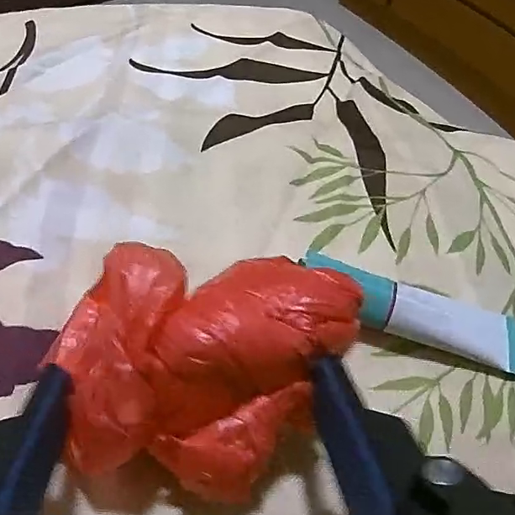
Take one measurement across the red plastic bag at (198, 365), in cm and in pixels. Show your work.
Physical size ≈ 4.7 cm
Edges: (176, 475), (217, 277)
Size in pixels = √((217 − 176)² + (475 − 277)²) = 202 px
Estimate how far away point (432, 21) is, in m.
1.480
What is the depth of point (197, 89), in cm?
27.5
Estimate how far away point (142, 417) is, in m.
0.106
